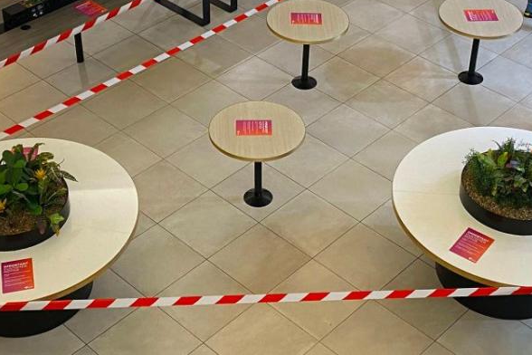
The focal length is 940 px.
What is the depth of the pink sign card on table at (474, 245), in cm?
597.7
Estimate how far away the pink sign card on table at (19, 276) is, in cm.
573.4
